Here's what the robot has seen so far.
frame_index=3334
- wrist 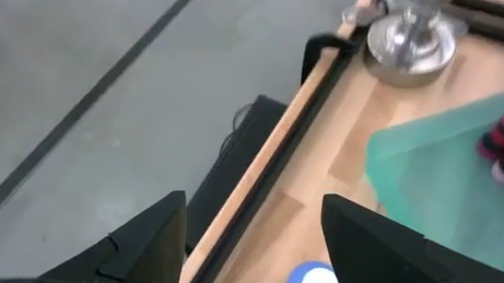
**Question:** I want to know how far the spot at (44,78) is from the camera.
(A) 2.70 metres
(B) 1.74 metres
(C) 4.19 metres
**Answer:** (B) 1.74 metres

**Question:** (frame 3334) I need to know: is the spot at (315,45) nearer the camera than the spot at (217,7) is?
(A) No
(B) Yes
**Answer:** (B) Yes

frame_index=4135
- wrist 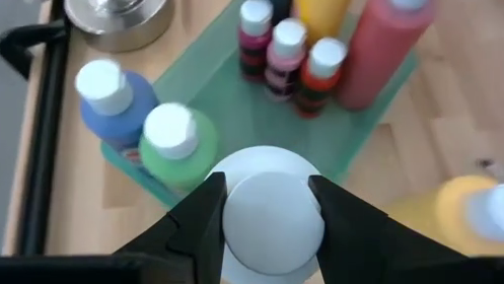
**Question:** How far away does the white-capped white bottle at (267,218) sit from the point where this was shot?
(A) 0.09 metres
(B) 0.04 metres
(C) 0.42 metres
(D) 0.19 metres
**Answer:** (A) 0.09 metres

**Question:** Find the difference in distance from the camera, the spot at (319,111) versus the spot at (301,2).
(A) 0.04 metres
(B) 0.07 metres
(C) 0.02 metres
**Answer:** (B) 0.07 metres

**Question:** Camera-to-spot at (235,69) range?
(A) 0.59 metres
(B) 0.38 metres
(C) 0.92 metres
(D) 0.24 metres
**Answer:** (B) 0.38 metres

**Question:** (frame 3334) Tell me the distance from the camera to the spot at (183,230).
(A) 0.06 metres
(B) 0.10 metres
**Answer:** (B) 0.10 metres

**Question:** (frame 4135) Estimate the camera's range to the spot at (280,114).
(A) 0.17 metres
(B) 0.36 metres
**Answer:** (B) 0.36 metres

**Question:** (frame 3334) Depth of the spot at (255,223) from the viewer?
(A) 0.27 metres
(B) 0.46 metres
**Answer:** (B) 0.46 metres

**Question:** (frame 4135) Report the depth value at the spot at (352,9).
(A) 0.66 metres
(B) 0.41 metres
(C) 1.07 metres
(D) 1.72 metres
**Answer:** (B) 0.41 metres

